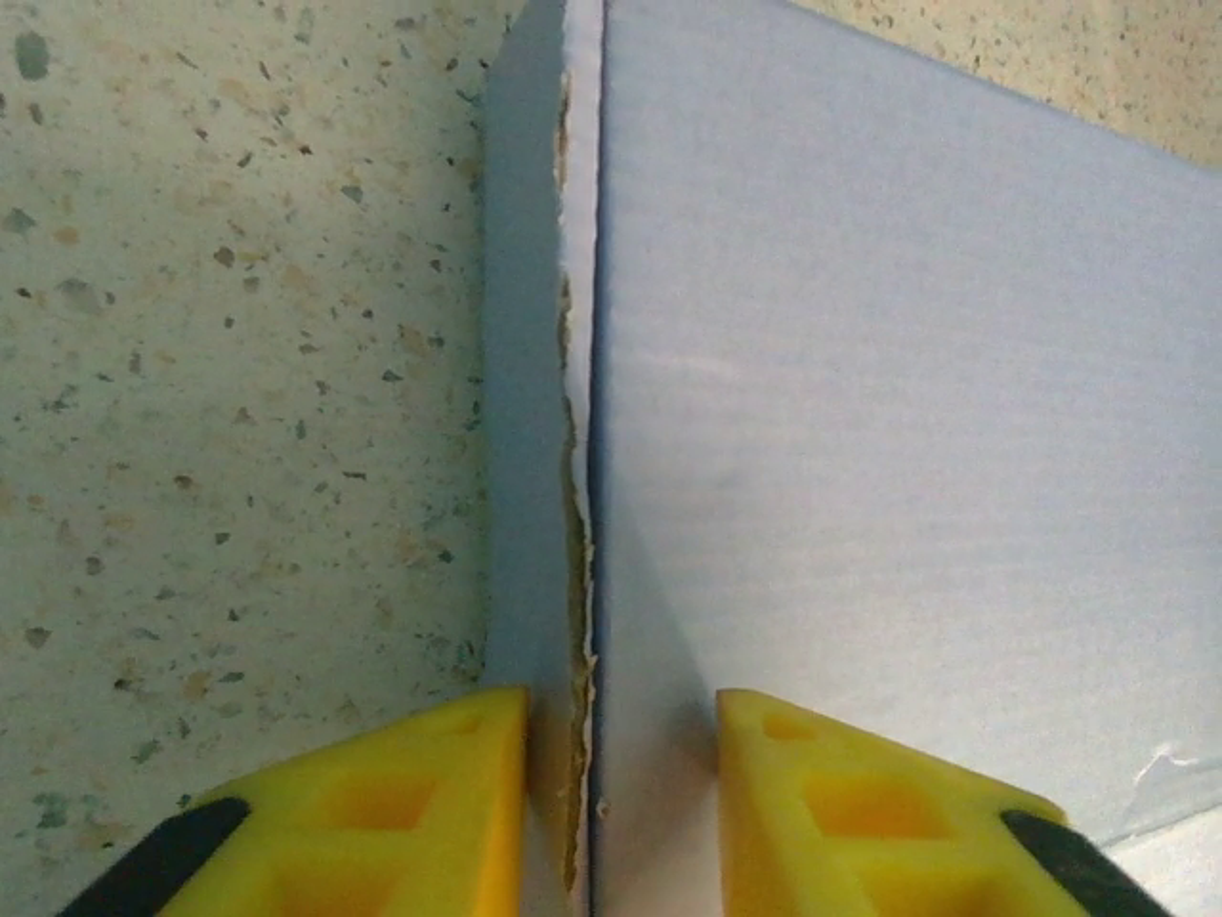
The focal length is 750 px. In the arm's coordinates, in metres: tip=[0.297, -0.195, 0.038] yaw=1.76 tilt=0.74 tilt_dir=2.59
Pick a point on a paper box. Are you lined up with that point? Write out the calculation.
Paper box: at (854, 333)
Where the gripper would land, going straight down: (621, 730)
Offset right in the image ≈ 0.036 m
Offset up in the image ≈ 0.053 m
Image right, in the arm's axes = (cos(yaw), sin(yaw)) = (cos(1.76), sin(1.76)) = (-0.188, 0.982)
Image up, in the arm's axes = (-sin(yaw), cos(yaw)) = (-0.982, -0.188)
Move = offset right * image right + offset up * image up = 0.036 * (-0.188, 0.982) + 0.053 * (-0.982, -0.188) = (-0.059, 0.025) m
Target = tip + move = (0.297, -0.195) + (-0.059, 0.025) = (0.238, -0.170) m
Distance to move = sqrt((-0.059)^2 + 0.025^2) = 0.064 m
Lined up (within 0.02 m)? 0.064 >= 0.02, so no
